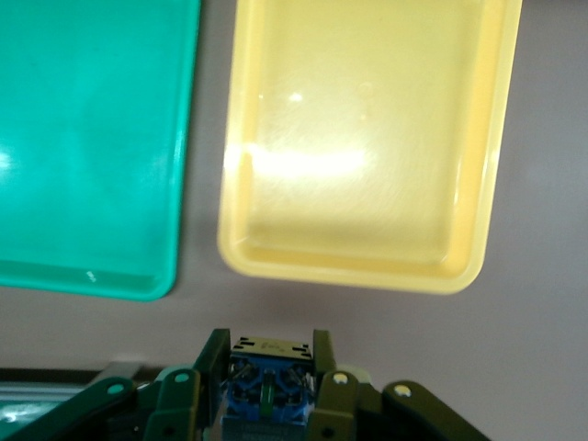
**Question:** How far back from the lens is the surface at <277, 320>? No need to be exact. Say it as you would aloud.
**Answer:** thirty-nine centimetres

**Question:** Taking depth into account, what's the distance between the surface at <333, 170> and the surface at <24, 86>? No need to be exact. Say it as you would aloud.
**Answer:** thirty-three centimetres

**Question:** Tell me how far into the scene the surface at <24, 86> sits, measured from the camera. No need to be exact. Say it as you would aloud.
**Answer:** thirty-six centimetres

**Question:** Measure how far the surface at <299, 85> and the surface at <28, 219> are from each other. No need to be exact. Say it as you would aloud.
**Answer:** thirty-two centimetres

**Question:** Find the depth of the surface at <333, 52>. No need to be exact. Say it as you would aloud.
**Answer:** thirty-six centimetres

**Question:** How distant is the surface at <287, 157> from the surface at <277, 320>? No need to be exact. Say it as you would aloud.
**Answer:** seventeen centimetres

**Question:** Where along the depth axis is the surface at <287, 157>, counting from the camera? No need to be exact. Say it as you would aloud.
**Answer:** thirty-seven centimetres

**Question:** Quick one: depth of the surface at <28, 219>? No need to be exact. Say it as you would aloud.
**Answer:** thirty-seven centimetres

